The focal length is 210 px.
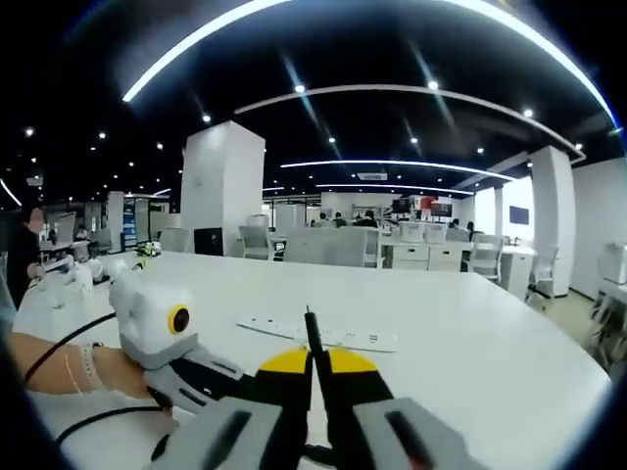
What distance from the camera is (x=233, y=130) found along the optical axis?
8.355 ft

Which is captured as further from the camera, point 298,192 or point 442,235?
point 298,192

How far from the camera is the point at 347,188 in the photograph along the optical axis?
4988mm

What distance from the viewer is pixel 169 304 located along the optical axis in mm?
125

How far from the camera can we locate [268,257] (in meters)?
2.482

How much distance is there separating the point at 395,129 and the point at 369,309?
386.8 centimetres

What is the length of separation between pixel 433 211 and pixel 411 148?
168.3cm

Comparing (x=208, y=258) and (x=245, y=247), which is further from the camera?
(x=245, y=247)

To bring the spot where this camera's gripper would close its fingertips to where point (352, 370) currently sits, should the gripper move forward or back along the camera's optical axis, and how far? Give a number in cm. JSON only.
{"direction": "back", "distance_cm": 4.8}

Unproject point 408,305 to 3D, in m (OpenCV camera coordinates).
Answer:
(0.227, 0.143, 0.461)

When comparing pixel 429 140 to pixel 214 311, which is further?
pixel 429 140

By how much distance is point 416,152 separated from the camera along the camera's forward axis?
3.978 meters

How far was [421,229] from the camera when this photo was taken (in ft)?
7.110

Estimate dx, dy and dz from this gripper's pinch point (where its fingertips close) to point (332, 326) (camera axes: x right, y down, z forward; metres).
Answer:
(0.020, 0.095, 0.248)

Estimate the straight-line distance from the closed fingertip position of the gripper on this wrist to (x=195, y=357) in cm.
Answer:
13.3

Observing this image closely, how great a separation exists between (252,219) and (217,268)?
185.8cm

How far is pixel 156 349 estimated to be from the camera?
0.105m

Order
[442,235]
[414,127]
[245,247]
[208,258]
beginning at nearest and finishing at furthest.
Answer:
[208,258]
[442,235]
[245,247]
[414,127]

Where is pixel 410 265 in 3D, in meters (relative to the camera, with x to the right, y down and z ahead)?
(1.028, 0.192, 2.072)

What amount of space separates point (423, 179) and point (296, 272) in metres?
5.489

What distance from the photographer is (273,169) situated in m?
5.152

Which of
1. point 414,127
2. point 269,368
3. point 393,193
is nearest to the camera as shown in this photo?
point 269,368

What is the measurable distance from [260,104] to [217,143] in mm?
844

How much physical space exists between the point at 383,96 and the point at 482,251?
2.454 meters

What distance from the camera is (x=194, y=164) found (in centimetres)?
266.5

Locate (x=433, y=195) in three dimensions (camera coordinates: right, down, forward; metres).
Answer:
(3.478, -1.567, 5.283)

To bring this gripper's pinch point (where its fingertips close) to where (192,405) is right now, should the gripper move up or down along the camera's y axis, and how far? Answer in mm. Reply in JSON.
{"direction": "down", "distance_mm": 61}
